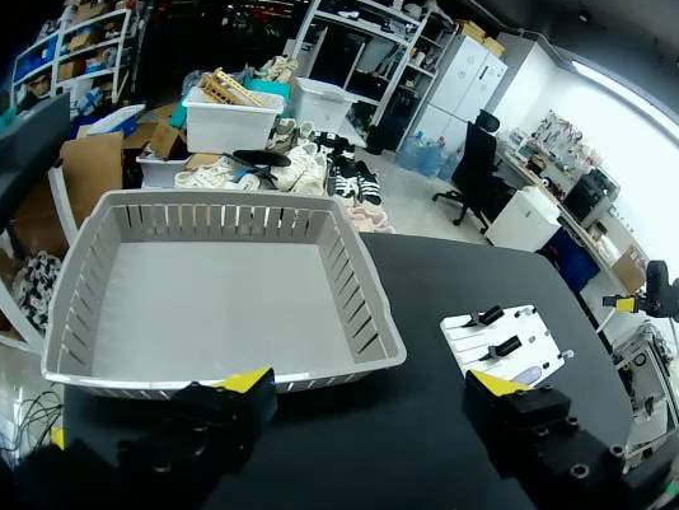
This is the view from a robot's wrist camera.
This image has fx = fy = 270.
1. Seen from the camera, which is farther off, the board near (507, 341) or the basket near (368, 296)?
board
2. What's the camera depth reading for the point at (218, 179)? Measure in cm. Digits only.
76.8
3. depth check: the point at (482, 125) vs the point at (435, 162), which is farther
point at (435, 162)
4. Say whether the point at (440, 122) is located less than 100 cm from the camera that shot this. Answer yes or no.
No
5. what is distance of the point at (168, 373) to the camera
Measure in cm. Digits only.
21.3
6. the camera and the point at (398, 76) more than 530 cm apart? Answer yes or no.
No
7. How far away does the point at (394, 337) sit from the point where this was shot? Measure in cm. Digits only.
23.6
